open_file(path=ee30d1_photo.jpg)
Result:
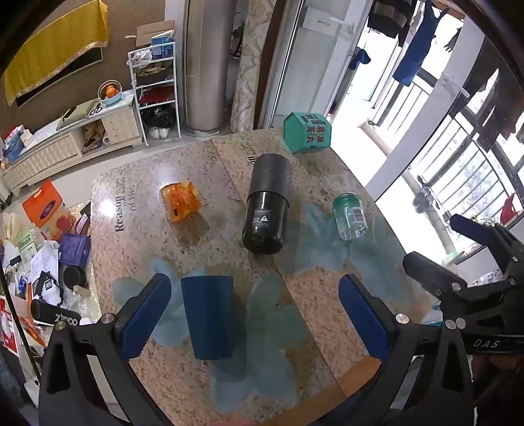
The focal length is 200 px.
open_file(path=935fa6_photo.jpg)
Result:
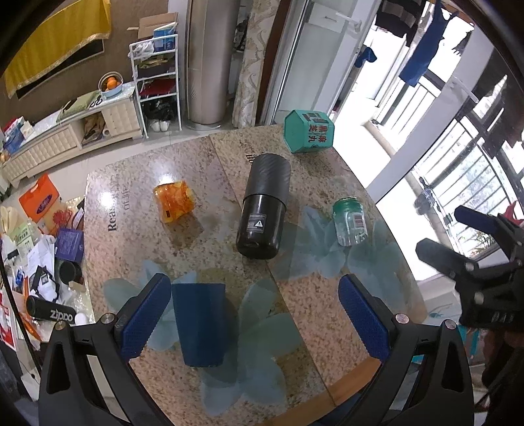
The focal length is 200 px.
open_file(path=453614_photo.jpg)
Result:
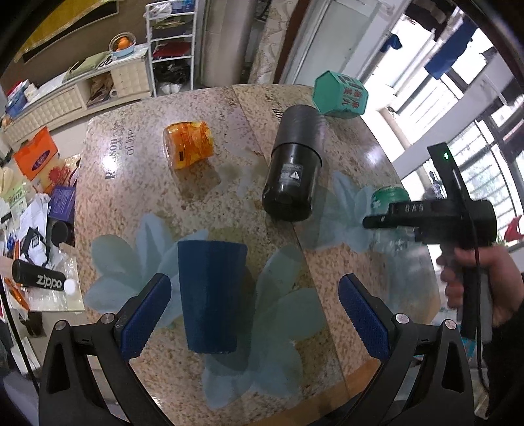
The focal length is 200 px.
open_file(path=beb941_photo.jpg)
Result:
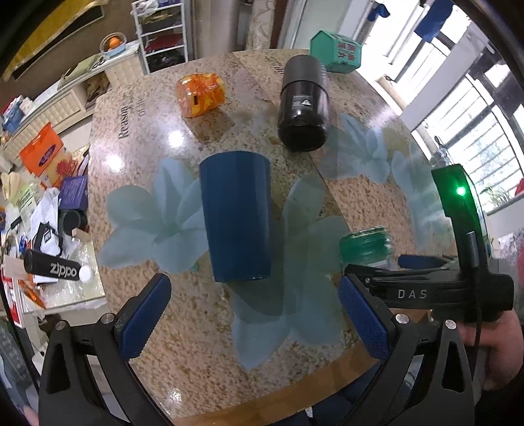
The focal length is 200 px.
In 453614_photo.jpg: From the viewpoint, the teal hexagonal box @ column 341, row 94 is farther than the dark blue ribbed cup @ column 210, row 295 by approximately 0.146 m.
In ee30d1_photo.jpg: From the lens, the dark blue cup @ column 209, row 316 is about 0.221 m away.
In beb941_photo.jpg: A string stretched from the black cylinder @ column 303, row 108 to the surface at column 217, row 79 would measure 0.130 m.
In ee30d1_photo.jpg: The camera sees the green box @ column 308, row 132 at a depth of 0.417 m.
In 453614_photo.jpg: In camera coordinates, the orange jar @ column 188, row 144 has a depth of 0.227 m.
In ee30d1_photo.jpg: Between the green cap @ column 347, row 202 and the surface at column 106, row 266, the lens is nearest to the surface at column 106, row 266.
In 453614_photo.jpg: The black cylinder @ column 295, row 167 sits 0.229 m from the camera.
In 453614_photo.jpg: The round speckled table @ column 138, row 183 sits 0.251 m from the camera.
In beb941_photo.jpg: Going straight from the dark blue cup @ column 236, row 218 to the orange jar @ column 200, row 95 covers 0.179 m.
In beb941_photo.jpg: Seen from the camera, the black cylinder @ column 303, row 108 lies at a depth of 0.210 m.
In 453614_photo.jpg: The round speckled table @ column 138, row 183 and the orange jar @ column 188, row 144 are 0.100 m apart.
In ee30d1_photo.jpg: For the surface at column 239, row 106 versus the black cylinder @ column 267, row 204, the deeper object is the surface at column 239, row 106.
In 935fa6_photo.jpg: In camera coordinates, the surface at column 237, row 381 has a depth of 0.227 m.
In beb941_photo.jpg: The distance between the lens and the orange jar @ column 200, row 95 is 0.220 m.
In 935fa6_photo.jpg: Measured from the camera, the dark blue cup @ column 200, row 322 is 0.211 m away.
